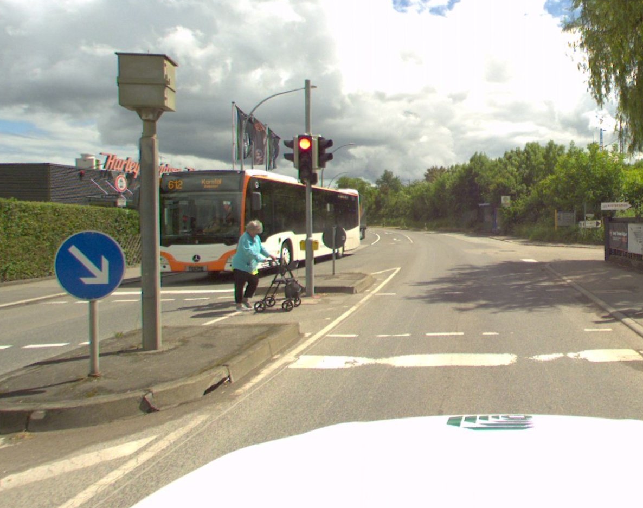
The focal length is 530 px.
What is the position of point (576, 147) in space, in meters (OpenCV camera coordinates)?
(16.91, -6.96, 31.78)

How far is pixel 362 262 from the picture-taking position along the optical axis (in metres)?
20.2

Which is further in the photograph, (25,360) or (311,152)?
(311,152)

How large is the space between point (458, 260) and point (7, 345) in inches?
539

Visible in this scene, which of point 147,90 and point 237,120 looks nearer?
point 147,90

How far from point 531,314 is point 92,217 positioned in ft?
47.8

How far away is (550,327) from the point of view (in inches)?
262

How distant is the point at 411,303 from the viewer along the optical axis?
9.47m

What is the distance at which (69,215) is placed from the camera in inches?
686

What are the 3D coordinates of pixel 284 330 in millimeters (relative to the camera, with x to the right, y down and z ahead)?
(-339, 923, 7037)

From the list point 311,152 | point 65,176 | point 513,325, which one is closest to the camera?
point 513,325

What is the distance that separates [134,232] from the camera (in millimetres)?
20692

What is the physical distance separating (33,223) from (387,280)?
30.3 feet

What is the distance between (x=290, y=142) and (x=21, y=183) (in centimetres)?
2298

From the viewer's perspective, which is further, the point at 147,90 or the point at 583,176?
the point at 583,176

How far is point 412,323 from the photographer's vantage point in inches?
304

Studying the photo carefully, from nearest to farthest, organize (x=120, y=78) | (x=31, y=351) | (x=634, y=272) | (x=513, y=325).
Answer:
(x=120, y=78)
(x=513, y=325)
(x=31, y=351)
(x=634, y=272)

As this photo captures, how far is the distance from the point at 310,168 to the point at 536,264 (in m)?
8.83

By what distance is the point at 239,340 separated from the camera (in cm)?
660

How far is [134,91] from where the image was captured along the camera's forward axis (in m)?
5.87

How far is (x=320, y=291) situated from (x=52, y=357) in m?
4.93

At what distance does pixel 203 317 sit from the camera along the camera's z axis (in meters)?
9.52

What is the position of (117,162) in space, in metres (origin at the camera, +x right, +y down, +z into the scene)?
(-10.55, -5.17, 33.99)
